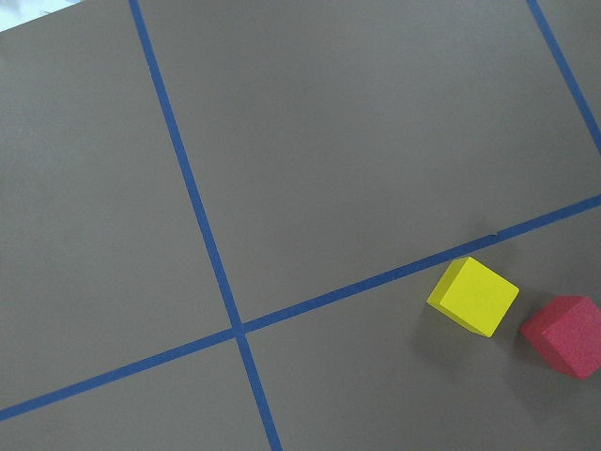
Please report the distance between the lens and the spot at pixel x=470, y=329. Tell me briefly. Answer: 396 mm.
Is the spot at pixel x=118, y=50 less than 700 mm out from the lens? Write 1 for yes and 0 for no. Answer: 1
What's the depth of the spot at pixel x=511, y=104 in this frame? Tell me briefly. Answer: I'd say 447 mm.
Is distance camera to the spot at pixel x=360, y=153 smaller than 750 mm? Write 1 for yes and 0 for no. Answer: 1
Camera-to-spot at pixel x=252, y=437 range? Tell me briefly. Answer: Roughly 418 mm from the viewpoint.
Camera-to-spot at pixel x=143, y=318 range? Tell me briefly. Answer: Looks like 439 mm.
